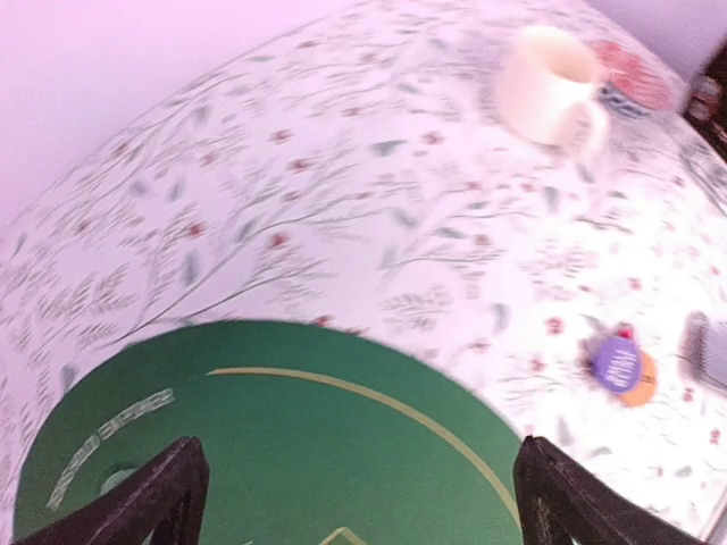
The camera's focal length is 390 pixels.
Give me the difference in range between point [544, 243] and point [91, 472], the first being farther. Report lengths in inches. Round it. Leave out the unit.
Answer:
3
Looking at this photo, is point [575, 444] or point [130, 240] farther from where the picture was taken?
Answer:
point [130, 240]
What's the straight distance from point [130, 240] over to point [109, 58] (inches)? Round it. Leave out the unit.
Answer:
7
